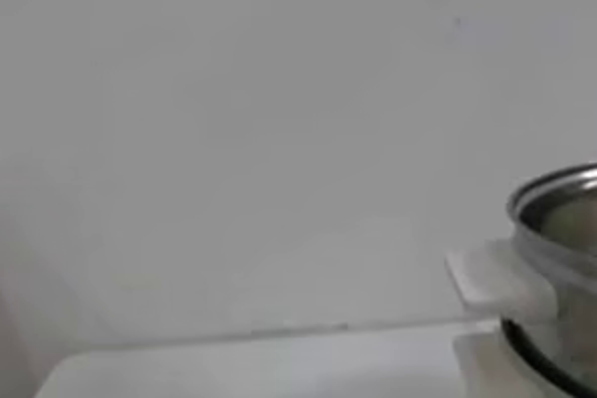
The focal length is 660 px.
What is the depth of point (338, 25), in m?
0.665
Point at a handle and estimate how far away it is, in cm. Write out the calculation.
Location: (503, 292)
Edge pixels: (455, 281), (547, 281)
Apparent size = 547 − 455 = 92 px
Physical size ≈ 4.7 cm
Distance = focal length × physical size ÷ apparent size = 660 × 4.7 ÷ 92 = 33.7 cm
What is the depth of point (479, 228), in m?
0.723
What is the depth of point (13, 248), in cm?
75.8
